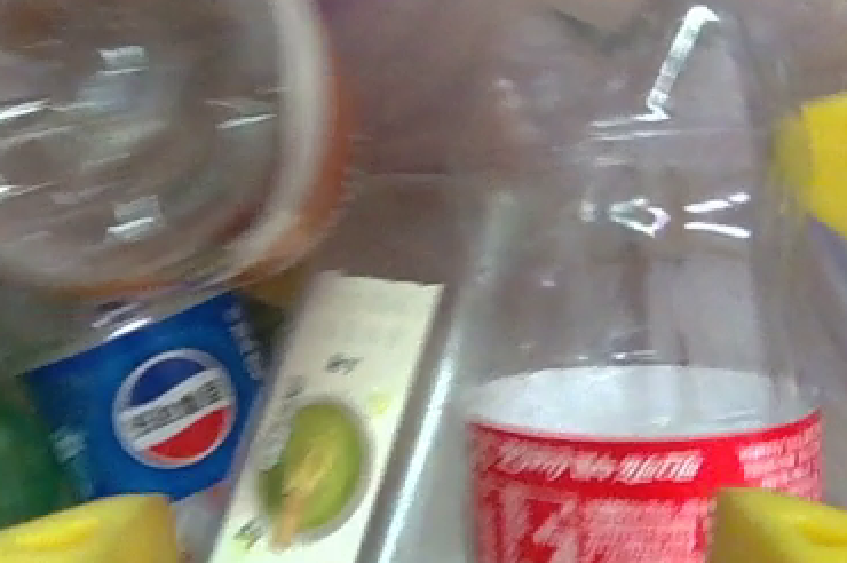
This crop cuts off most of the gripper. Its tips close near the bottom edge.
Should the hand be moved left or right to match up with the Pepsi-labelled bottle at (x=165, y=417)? left
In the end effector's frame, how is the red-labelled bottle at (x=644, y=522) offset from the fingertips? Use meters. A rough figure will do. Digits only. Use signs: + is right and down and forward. (0.03, 0.03, 0.03)
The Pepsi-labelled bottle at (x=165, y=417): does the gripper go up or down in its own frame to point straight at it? down
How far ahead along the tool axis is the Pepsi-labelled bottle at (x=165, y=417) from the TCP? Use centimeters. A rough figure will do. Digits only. 10
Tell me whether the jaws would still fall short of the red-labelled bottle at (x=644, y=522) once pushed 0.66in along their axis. yes
